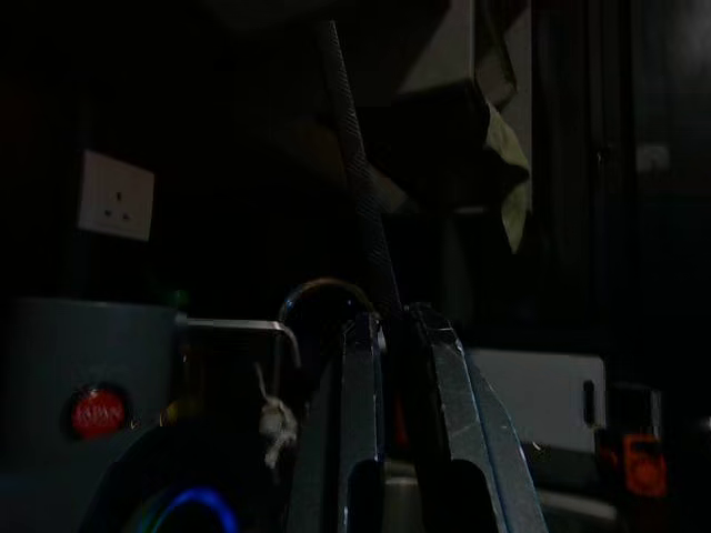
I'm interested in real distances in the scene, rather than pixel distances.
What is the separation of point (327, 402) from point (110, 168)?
523 millimetres

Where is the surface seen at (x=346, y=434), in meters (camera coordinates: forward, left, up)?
(0.070, 0.002, -0.026)

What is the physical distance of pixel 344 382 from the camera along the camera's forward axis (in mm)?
80

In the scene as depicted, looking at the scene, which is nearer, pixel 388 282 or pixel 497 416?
pixel 497 416

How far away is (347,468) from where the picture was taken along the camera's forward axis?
0.066 metres

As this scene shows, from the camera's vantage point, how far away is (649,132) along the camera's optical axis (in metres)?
1.060

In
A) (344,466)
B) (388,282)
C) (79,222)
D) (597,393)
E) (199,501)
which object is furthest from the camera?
(597,393)

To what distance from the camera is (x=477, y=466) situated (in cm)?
6.6

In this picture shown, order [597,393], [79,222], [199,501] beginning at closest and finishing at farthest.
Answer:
[199,501]
[79,222]
[597,393]

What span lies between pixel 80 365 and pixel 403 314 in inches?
13.42

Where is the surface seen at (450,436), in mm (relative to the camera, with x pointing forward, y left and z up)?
(70, -14, -27)

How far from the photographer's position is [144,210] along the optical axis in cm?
54.4

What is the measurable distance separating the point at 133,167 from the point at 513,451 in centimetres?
55.8

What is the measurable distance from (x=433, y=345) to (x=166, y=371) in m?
0.387

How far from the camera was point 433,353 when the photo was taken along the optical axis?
85mm

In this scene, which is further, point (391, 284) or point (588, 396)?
point (588, 396)

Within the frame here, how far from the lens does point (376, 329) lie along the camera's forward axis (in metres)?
0.096

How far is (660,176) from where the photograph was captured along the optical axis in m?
1.024

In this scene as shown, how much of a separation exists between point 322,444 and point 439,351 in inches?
1.10

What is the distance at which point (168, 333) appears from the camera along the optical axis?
424 millimetres

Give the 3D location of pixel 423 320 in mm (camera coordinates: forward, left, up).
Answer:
(97, -14, -12)

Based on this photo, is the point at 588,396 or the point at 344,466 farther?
the point at 588,396
